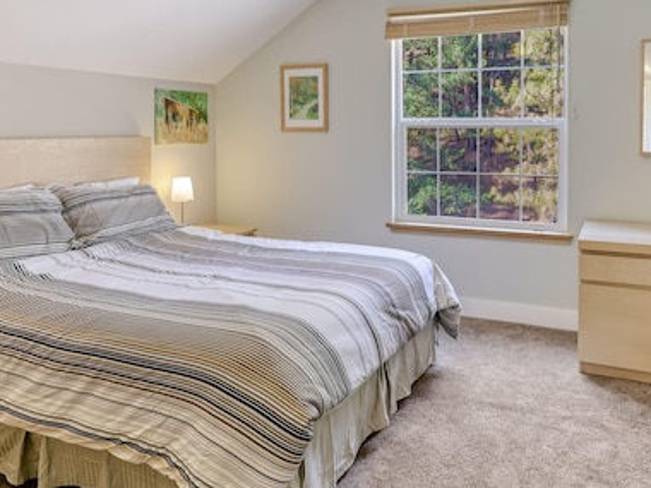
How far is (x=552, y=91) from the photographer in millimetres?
4026

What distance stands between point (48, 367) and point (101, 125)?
2.23m

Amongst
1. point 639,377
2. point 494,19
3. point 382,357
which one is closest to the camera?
point 382,357

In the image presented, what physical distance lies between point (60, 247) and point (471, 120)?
2572mm

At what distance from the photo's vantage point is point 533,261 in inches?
163

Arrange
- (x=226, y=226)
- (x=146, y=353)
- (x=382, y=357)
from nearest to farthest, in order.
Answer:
(x=146, y=353), (x=382, y=357), (x=226, y=226)

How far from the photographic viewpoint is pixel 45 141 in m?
3.70

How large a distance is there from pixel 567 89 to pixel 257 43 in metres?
2.19

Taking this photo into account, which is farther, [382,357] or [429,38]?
[429,38]

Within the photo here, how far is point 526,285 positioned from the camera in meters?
4.19

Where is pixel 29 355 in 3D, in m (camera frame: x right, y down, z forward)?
(-0.99, 0.37, 2.31)

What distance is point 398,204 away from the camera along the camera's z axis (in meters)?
4.60

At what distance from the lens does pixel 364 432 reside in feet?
8.81

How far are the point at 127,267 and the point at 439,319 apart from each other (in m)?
1.57

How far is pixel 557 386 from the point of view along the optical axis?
3235 millimetres

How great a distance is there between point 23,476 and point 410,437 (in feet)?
4.78

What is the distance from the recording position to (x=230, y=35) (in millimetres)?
4483

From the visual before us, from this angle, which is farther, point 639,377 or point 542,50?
point 542,50

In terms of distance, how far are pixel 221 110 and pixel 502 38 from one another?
2146mm

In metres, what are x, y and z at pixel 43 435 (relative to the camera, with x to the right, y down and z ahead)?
(-0.95, 0.65, 2.33)

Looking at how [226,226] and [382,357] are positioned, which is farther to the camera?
[226,226]

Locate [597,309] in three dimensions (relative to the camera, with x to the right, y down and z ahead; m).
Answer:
(1.36, 0.32, 3.28)

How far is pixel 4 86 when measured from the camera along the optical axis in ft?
11.6
